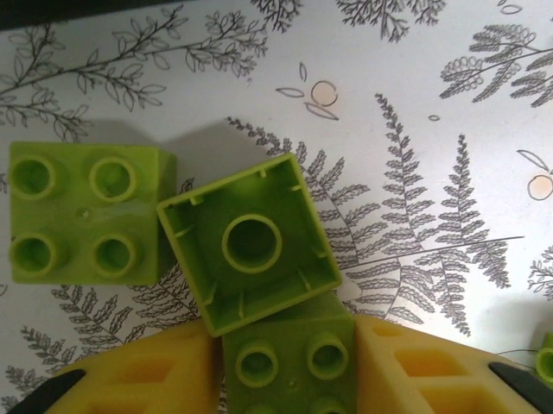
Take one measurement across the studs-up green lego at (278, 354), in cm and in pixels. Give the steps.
True size ≈ 3.1 cm
Edges: (224, 354), (355, 354)
Size in pixels = 355 - 224 = 131 px
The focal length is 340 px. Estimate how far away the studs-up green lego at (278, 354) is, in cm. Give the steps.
Distance from the camera = focal length · true size / size in pixels = 340 · 3.1 / 131 = 8.0 cm
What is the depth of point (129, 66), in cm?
9.0
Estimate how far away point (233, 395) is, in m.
0.079
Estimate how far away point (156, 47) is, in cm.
9.1
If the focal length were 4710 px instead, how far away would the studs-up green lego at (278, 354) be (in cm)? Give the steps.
Distance from the camera = focal length · true size / size in pixels = 4710 · 3.1 / 131 = 111.5 cm
